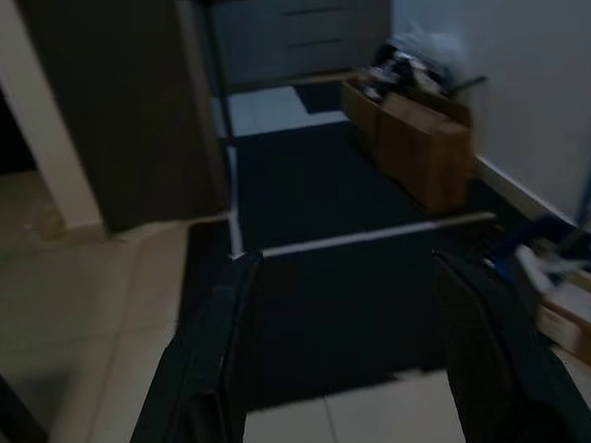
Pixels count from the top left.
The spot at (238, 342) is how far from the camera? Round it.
That's 7 centimetres.
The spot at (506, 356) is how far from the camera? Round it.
That's 7 centimetres.
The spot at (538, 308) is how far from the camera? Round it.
That's 104 centimetres.
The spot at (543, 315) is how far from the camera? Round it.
That's 101 centimetres.
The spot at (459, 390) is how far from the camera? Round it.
That's 10 centimetres.
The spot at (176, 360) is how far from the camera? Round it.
That's 7 centimetres.
